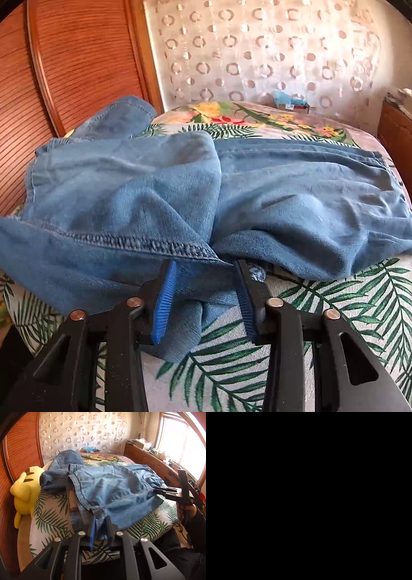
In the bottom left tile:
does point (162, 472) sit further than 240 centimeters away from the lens no
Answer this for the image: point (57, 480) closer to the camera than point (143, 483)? yes
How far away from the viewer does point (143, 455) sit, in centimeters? It's roughly 134 centimeters from the lens.
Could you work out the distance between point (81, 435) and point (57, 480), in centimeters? Straight line: 185 centimeters.
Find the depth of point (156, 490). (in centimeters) Roughly 24 centimeters.
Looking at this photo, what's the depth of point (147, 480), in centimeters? Around 33 centimeters.
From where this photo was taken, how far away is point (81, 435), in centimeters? It's roughly 136 centimeters from the lens.
